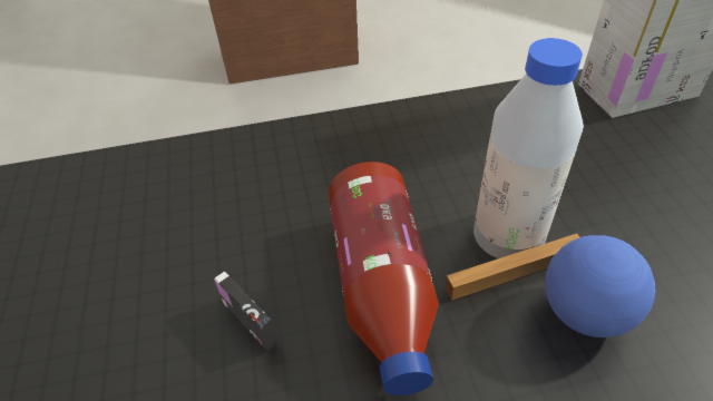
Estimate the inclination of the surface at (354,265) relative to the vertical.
around 46 degrees
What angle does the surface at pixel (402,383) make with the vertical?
around 0 degrees
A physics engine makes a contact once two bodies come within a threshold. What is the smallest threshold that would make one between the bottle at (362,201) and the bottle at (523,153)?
around 0.050 m
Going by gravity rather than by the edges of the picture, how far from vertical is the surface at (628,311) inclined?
around 26 degrees
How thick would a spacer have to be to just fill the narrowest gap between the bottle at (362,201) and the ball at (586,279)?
around 0.074 m
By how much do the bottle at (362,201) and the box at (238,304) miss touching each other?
around 0.049 m
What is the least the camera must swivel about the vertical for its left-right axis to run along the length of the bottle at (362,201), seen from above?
around 82 degrees
